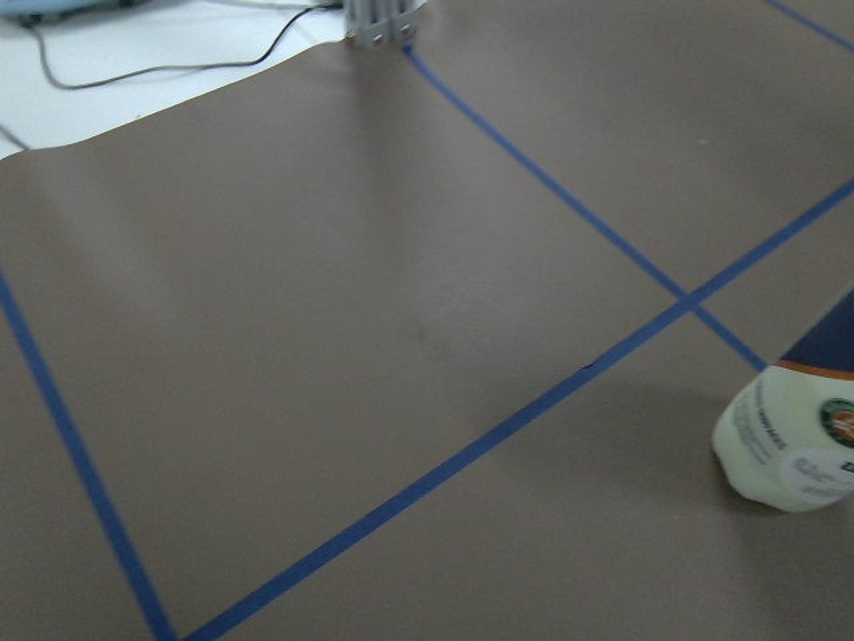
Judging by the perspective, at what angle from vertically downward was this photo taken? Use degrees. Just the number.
32
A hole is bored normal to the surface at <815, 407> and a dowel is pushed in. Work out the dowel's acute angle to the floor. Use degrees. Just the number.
2
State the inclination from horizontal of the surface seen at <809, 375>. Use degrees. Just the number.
88
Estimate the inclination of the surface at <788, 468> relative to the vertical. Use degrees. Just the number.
2
